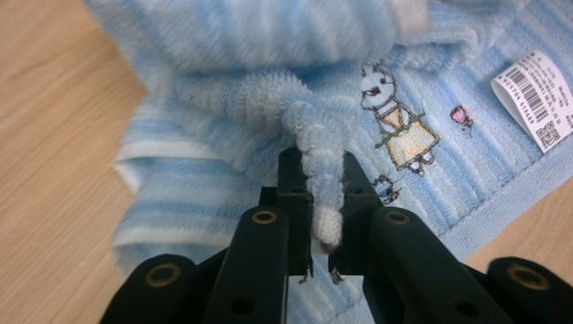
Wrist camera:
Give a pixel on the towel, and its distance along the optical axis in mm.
<270, 41>, 109 mm
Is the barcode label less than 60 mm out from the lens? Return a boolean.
False
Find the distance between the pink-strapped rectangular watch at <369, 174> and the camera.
I don't see any pink-strapped rectangular watch in this image.
